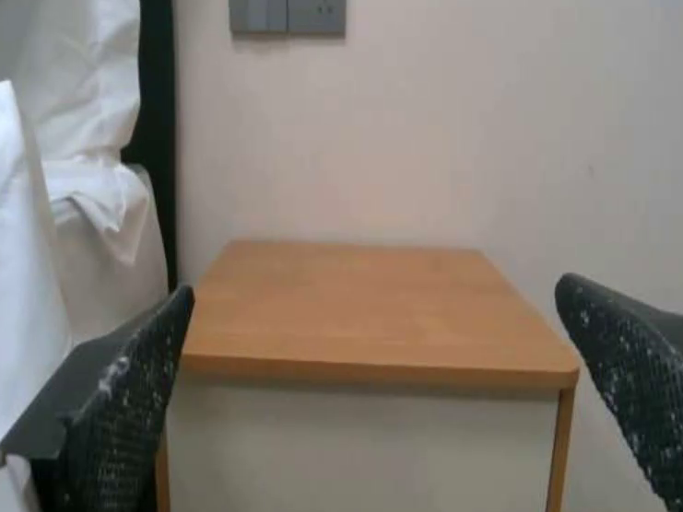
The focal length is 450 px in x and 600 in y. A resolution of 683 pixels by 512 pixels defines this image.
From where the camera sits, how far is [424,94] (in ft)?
2.233

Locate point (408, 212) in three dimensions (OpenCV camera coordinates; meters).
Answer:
(0.108, -0.052, 0.715)

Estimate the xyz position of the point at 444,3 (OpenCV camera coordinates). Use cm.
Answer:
(15.2, -27.7, 65.6)

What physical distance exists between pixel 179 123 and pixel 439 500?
542mm

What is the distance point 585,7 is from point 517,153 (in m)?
0.181

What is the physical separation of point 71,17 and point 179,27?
0.181 m

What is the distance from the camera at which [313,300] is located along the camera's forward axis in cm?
51.1

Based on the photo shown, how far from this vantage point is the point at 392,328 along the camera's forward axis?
0.462 meters

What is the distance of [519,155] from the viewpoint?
69.8 cm

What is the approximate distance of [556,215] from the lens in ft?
2.352

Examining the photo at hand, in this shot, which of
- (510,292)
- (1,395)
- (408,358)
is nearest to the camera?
(1,395)

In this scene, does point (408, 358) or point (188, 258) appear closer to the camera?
point (408, 358)

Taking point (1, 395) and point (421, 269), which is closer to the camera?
point (1, 395)

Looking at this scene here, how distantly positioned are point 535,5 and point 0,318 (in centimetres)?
70.5

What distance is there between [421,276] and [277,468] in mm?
270

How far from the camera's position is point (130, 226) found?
489mm

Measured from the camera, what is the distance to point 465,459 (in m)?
0.433

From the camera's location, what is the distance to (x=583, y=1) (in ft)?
2.145

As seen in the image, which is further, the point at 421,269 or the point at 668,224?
the point at 668,224

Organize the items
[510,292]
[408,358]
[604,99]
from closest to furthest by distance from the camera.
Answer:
1. [408,358]
2. [510,292]
3. [604,99]

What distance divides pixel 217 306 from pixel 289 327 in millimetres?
92

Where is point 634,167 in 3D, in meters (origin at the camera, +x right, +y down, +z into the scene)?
(0.461, -0.105, 0.703)

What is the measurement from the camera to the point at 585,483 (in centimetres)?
81.8
